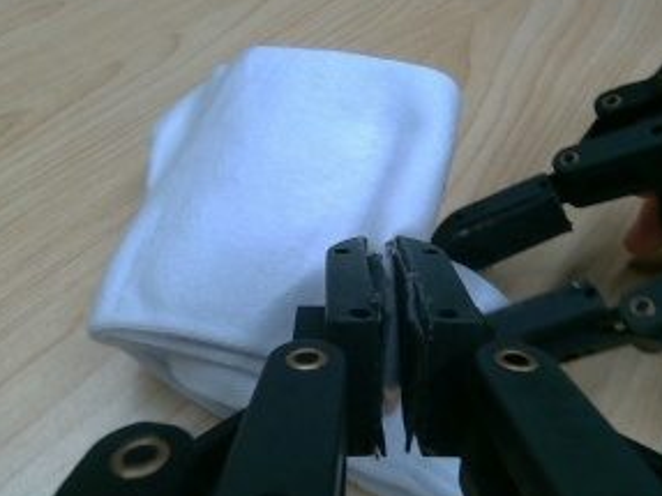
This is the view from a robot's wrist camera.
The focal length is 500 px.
distance from camera to the surface at (432, 162): 10.6 cm
the white sock near (291, 206) observed depth: 9.8 cm
lens-to-surface at (95, 63) distance: 21.7 cm
true distance the white sock near (291, 206) to the surface at (259, 111): 2.3 cm
estimated depth of the surface at (54, 5): 24.0 cm
depth excess of the surface at (563, 102) over the surface at (289, 132): 13.4 cm
range to the surface at (259, 111): 10.5 cm
